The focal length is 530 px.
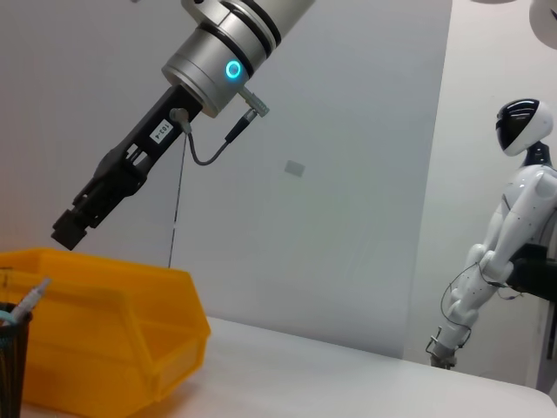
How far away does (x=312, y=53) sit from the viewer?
2.755 ft

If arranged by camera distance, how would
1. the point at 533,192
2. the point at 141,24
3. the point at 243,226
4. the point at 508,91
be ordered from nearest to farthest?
the point at 141,24
the point at 243,226
the point at 533,192
the point at 508,91

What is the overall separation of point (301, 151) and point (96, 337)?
1.587ft

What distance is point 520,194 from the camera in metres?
1.86

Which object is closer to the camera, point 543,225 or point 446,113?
point 543,225

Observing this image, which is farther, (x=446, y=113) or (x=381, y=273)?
(x=446, y=113)

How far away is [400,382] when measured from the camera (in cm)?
68.6

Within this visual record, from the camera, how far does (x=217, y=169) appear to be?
35.00 inches

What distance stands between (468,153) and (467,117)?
6.46 inches

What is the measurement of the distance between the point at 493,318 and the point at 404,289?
180.8 cm

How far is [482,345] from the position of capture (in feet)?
7.90

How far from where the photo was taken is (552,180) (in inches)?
70.96

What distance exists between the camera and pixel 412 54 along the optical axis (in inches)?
31.52

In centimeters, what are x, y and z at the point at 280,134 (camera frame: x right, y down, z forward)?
(1.3, -12.4, 85.8)

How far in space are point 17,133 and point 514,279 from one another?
1704mm

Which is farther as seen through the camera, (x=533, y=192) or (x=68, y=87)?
(x=533, y=192)

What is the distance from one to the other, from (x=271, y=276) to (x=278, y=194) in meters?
0.14

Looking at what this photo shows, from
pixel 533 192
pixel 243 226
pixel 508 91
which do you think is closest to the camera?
pixel 243 226

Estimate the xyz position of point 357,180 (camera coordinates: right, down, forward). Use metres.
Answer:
(0.132, -0.048, 0.828)

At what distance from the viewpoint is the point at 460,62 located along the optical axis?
2.48m

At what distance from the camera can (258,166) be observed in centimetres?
86.9

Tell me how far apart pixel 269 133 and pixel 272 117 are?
0.03 m

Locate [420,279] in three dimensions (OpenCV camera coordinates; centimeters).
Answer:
(70.6, 32.8, 253.3)
